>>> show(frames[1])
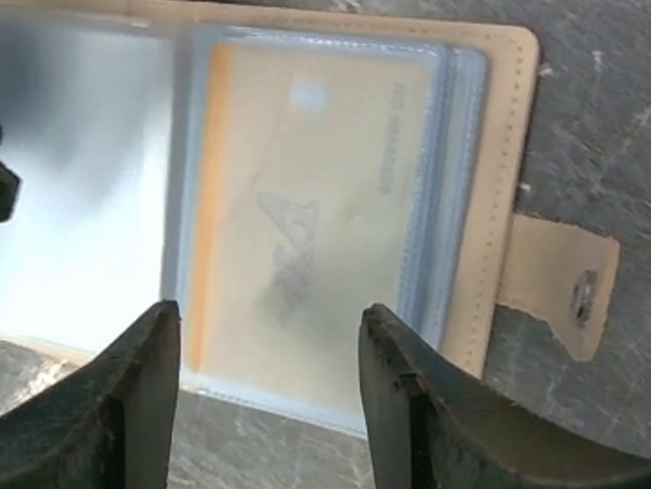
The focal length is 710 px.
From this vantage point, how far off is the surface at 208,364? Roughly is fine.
~0.19 meters
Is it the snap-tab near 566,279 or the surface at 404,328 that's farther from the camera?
The snap-tab near 566,279
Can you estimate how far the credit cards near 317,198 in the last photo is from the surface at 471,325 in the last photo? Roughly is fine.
~0.05 meters
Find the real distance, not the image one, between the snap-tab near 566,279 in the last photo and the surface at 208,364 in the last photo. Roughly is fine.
~0.09 meters
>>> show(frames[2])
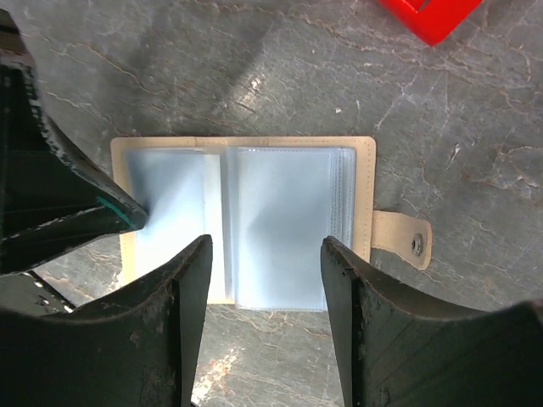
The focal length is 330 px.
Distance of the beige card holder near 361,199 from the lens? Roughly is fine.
~0.19 meters
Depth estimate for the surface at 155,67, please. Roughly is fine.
~0.19 meters
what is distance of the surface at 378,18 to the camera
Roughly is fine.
~0.17 meters
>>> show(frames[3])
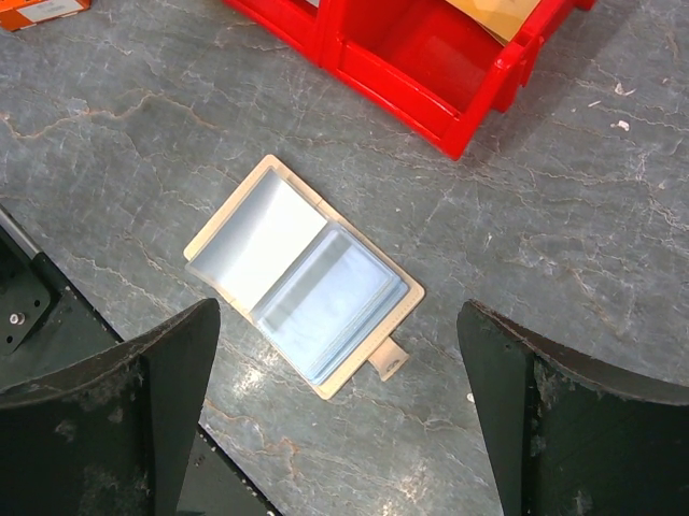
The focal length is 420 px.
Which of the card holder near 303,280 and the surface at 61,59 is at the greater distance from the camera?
The surface at 61,59
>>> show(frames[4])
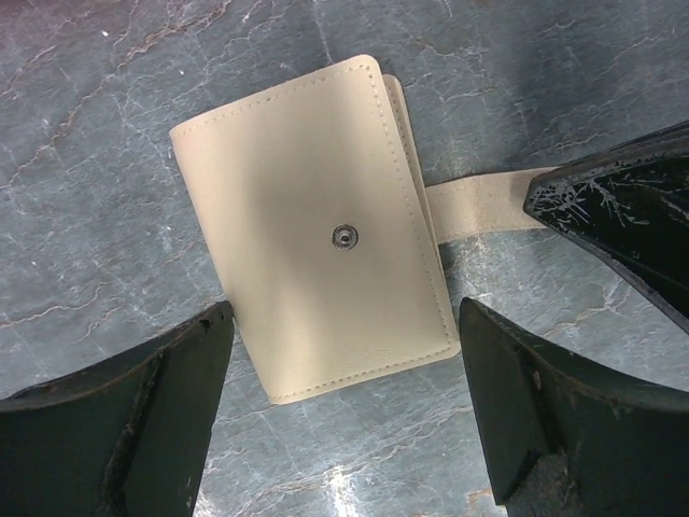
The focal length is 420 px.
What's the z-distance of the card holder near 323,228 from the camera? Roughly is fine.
~0.14 meters
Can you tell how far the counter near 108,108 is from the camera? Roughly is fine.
~0.15 meters
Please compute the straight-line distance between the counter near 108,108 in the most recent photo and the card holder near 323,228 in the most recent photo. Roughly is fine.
~0.09 meters
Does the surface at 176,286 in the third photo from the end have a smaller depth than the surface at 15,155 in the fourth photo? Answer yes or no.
Yes
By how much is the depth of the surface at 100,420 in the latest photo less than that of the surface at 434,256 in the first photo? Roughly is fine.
0.09 meters
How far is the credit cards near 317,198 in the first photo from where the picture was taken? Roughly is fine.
~0.17 meters
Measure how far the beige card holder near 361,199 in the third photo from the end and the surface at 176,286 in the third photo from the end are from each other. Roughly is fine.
~0.12 meters
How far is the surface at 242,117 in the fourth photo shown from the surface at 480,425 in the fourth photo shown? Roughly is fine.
~0.12 meters
